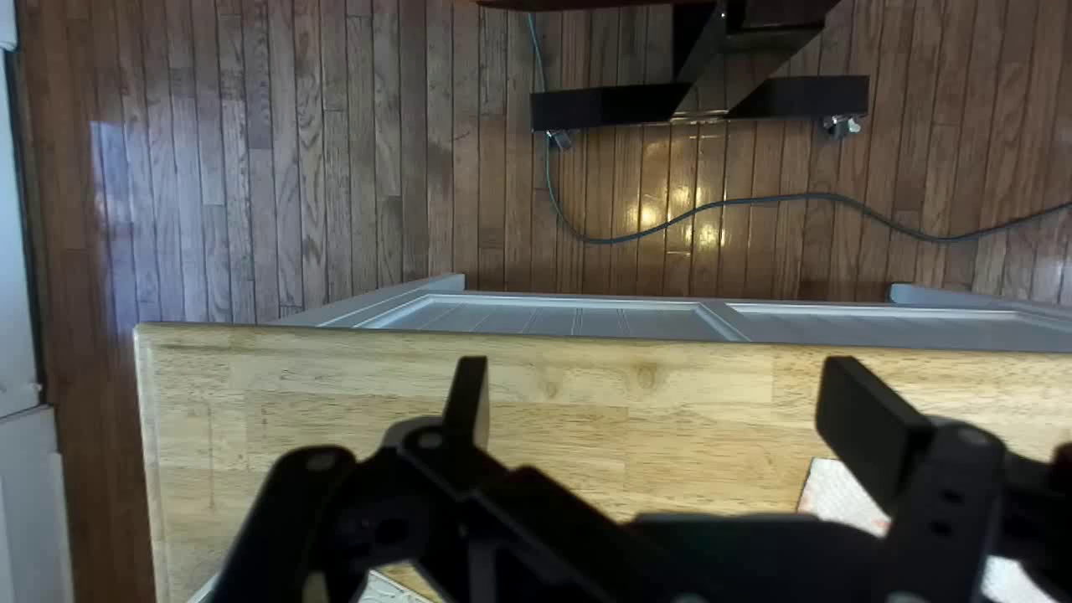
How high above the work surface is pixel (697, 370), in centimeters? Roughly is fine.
~0 centimeters.
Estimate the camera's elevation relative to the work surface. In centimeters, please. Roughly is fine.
~43 centimeters.
